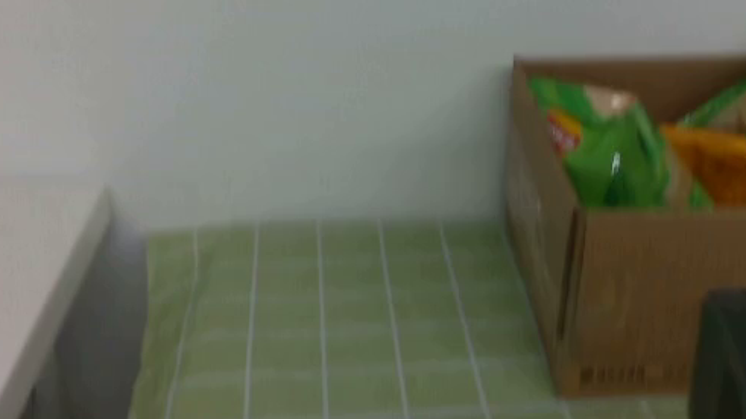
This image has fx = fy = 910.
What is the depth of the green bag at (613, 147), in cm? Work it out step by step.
Actual size ≈ 5.6 cm
Endpoints: (571, 178), (649, 121)
Size in the image = √((649 − 571)² + (178 − 121)²) = 97 px
Distance = focal length × actual size / size in the image = 910 × 5.6 / 97 = 52.5 cm
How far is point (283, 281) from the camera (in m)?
0.68
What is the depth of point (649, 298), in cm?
52.8
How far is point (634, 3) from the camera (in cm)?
68.1
